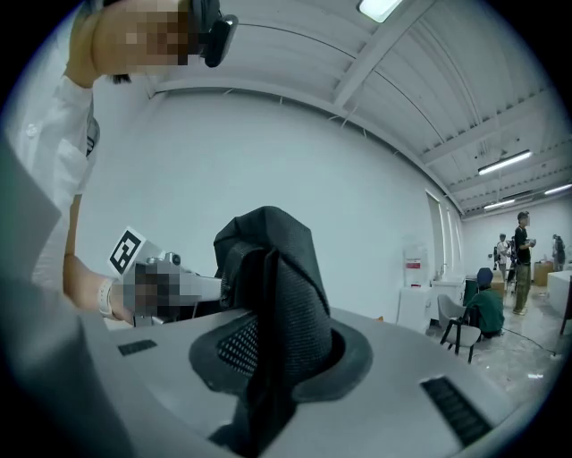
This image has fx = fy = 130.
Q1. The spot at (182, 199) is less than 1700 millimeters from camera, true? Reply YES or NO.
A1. YES

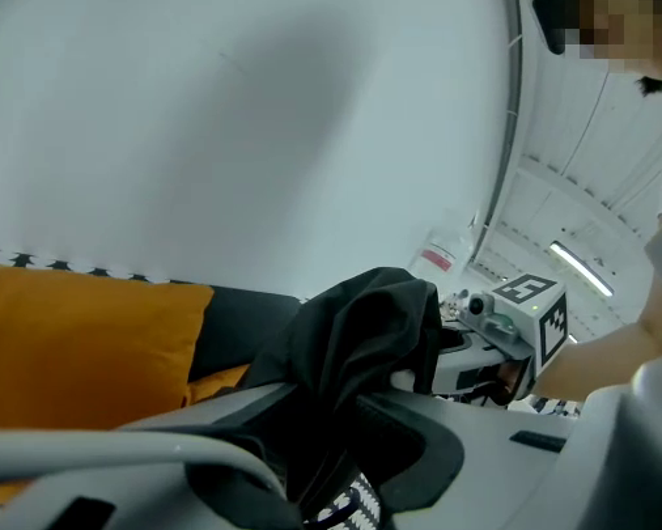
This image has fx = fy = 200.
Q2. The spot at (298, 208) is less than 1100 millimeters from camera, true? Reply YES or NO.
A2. YES

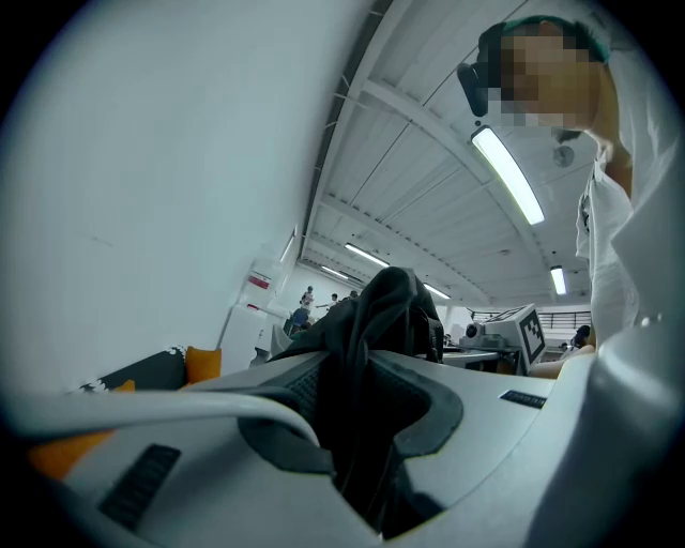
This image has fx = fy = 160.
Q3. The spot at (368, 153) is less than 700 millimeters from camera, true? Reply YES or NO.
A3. NO

